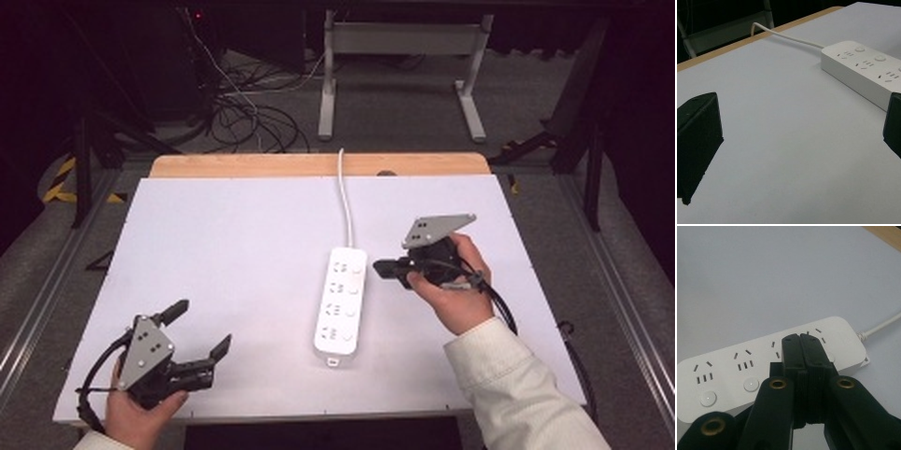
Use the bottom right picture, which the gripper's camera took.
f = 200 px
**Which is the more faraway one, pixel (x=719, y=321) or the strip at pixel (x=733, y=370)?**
Pixel (x=719, y=321).

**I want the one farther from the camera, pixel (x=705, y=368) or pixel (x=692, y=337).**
Pixel (x=692, y=337).

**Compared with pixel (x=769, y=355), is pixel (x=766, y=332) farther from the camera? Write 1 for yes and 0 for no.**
1

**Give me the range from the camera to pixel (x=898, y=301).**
31.1 centimetres.

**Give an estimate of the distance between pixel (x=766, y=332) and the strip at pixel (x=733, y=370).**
8.2 centimetres.

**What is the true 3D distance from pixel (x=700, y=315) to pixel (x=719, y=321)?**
3.1 centimetres.

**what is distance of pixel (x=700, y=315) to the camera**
27.7 centimetres.

